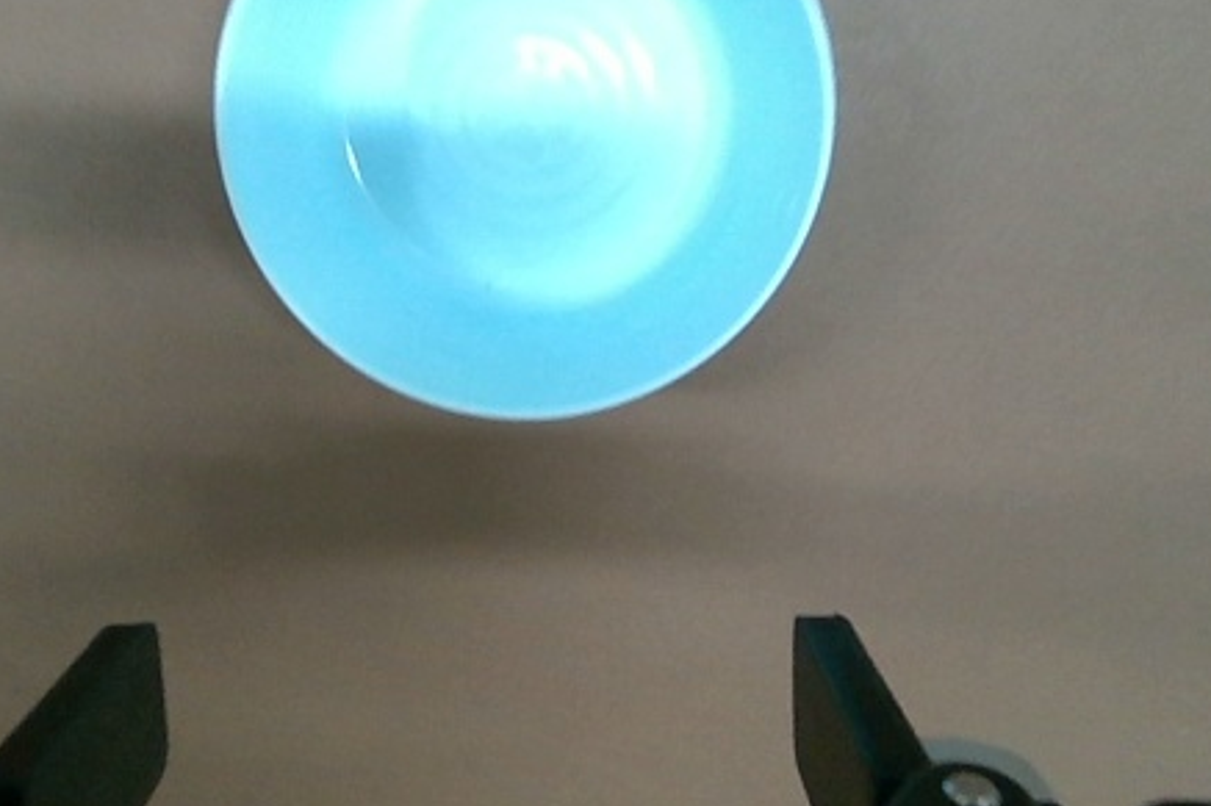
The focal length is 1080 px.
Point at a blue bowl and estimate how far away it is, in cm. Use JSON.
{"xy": [527, 106], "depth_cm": 24.9}
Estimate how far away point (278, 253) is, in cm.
21.9
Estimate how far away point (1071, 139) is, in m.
0.251
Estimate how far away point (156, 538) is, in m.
0.269
